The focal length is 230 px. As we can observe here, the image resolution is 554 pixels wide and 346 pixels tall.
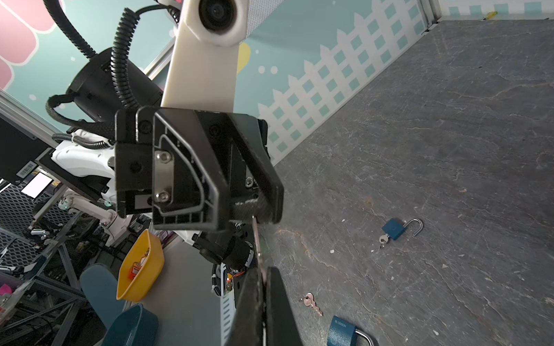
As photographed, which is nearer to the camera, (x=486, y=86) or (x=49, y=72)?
(x=486, y=86)

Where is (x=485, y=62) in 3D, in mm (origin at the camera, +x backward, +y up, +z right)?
(-464, 206, 410)

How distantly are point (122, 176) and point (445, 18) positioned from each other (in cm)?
85.7

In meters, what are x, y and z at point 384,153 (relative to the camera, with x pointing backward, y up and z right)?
(-0.495, 0.041, 0.223)

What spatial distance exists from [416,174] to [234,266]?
1.291 ft

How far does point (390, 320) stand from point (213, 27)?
1.255ft

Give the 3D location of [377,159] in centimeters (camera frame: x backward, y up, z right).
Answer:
(-49.5, 2.8, 20.7)

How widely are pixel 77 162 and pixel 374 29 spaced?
2.554 feet

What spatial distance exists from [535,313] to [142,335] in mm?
705

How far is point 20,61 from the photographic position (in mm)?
512

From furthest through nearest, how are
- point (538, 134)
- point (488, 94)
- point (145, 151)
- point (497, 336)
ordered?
1. point (488, 94)
2. point (538, 134)
3. point (497, 336)
4. point (145, 151)

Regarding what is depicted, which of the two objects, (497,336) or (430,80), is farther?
(430,80)

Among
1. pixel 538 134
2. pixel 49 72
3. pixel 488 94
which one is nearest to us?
pixel 538 134

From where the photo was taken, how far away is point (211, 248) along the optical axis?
0.468 metres

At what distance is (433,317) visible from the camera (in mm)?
309

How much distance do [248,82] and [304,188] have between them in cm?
33.1

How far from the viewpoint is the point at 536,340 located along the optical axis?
0.836ft

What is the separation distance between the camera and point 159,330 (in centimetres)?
61.4

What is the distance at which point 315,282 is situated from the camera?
0.430 meters

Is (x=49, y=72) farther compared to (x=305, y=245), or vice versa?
(x=49, y=72)

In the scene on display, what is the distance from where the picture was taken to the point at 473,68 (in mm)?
473

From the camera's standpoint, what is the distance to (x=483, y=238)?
1.053 ft

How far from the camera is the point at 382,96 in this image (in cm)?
59.9
